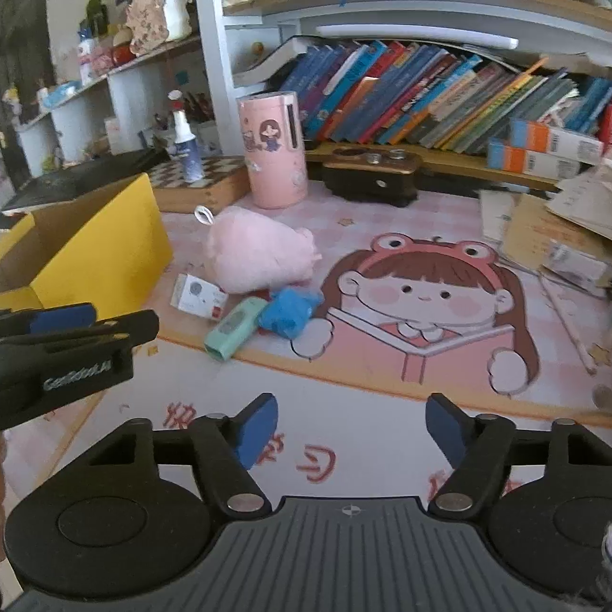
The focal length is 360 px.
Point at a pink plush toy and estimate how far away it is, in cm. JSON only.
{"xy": [252, 251], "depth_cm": 28.8}
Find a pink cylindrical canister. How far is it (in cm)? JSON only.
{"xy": [273, 142], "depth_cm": 41.8}
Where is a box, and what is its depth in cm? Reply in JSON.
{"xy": [99, 249], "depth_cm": 26.4}
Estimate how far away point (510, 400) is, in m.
0.232
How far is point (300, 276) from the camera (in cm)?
32.2
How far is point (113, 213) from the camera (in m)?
0.282
